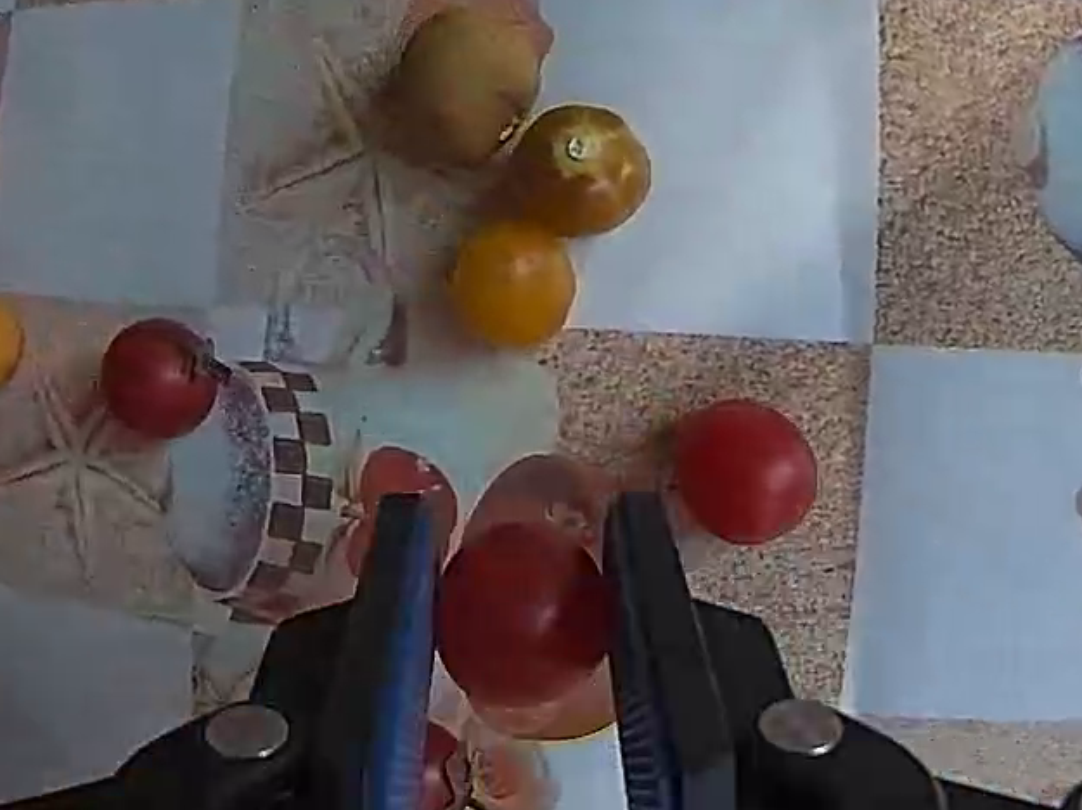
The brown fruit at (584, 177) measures 23 millimeters across.
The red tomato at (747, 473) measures 23 millimeters across.
